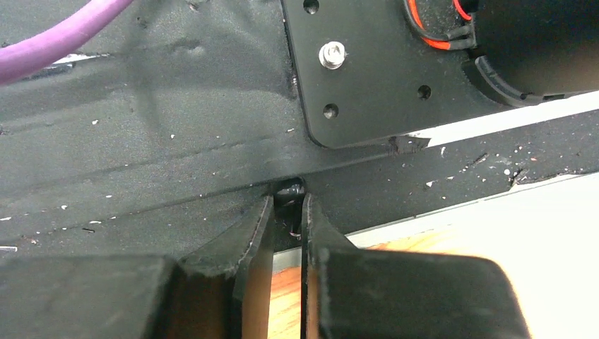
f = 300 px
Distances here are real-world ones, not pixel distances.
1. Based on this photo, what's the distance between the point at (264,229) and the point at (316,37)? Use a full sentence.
The distance separating the point at (264,229) and the point at (316,37) is roughly 2.8 inches.
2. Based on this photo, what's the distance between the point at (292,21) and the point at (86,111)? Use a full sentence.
The distance separating the point at (292,21) and the point at (86,111) is roughly 3.3 inches.
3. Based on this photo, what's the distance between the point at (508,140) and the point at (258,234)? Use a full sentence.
The distance separating the point at (508,140) and the point at (258,234) is roughly 5.8 inches.
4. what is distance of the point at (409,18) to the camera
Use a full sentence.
From the viewpoint of this photo, the point at (409,18) is 4.4 inches away.
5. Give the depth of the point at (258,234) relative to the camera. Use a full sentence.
Relative to the camera, the point at (258,234) sits at a depth of 3.7 inches.
